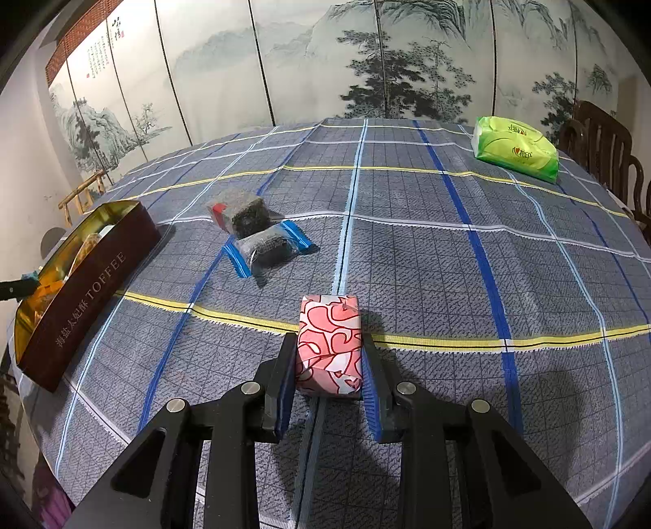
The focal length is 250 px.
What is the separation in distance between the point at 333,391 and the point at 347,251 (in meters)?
0.106

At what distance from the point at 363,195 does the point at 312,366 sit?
0.179 meters

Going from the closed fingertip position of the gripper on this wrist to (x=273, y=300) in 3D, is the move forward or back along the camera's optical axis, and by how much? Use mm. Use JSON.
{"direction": "forward", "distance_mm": 30}

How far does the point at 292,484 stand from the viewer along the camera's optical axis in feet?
0.276

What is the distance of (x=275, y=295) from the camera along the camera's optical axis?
16.2 centimetres

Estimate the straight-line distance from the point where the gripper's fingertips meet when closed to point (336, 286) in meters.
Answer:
0.043

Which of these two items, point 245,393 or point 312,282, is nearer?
point 245,393

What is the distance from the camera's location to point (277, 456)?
94mm

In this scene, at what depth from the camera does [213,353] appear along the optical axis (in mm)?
137

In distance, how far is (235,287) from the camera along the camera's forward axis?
6.75 inches

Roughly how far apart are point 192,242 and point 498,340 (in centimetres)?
26.2

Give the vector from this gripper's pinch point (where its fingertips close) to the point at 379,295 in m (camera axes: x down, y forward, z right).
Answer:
(-0.024, 0.022, 0.031)

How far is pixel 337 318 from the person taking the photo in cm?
11.7

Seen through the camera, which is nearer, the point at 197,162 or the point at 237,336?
the point at 237,336

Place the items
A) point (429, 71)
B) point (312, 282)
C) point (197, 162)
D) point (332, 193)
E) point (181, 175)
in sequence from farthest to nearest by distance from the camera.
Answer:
point (429, 71)
point (197, 162)
point (181, 175)
point (332, 193)
point (312, 282)

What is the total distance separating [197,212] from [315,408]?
25.2 cm

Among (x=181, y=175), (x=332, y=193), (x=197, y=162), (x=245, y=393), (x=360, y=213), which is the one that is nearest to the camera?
(x=245, y=393)

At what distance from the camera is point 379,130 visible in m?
0.395

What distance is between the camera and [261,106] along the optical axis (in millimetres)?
902

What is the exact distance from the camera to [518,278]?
0.467ft

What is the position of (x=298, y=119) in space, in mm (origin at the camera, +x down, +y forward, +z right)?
(-681, 933, -123)

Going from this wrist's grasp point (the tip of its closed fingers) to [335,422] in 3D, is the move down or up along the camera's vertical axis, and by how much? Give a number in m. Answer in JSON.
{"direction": "down", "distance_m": 0.033}

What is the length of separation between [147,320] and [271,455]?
0.143 metres

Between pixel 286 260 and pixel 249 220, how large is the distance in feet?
0.175

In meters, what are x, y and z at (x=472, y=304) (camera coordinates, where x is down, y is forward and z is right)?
(0.018, 0.136, 0.090)

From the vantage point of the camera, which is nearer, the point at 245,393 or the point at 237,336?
the point at 245,393

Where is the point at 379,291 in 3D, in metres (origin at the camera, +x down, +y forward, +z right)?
(0.010, 0.154, 0.033)
